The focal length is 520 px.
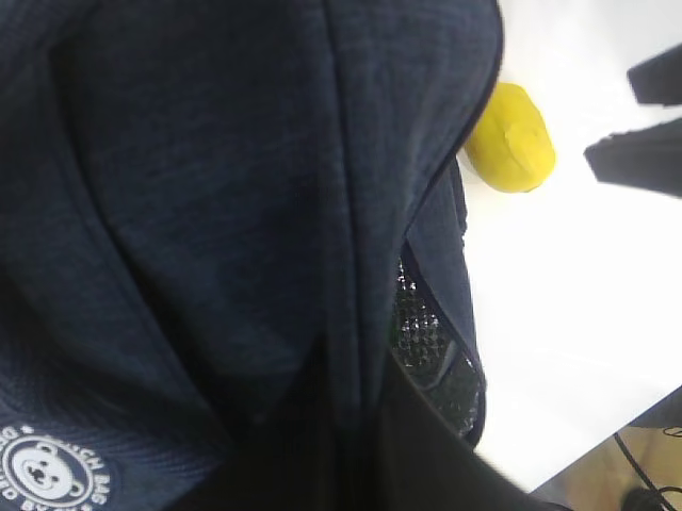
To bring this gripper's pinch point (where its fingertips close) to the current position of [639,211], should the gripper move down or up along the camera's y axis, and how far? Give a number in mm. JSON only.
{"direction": "up", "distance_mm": 52}

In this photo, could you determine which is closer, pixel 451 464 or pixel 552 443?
pixel 451 464

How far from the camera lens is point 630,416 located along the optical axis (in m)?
0.412

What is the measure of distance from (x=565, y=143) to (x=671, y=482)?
1291 millimetres

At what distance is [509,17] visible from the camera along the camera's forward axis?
0.337 m

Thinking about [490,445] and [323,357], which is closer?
[323,357]

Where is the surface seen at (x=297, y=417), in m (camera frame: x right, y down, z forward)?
(-0.007, 0.029, 0.084)

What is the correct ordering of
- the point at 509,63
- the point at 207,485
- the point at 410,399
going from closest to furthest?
1. the point at 207,485
2. the point at 410,399
3. the point at 509,63

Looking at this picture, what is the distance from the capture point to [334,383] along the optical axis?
95 millimetres

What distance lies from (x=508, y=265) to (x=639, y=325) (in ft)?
0.430

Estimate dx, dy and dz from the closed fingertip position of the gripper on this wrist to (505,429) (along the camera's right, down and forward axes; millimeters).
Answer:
(115, 104, 255)

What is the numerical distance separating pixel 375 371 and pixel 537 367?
320mm

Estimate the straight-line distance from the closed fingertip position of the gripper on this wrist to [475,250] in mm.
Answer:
249

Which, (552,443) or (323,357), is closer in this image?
(323,357)

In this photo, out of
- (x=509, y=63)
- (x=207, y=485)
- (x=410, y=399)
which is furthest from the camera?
(x=509, y=63)

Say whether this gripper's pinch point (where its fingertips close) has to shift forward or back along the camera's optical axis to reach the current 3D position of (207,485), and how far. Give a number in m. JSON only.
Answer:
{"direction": "back", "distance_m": 0.054}

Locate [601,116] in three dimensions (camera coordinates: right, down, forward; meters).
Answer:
(0.183, -0.086, 0.372)

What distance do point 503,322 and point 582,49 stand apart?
0.193 metres

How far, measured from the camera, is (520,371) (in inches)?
14.75

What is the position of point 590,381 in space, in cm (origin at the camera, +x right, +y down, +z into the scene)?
(18.7, 10.8, 39.7)

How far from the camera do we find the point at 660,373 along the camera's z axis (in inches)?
16.45

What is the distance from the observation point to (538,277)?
0.371 metres

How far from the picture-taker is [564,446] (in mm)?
394

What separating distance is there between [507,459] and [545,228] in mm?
167

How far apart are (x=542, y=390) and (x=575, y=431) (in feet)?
0.157

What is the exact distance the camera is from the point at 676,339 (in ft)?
1.375

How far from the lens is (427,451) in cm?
7.5
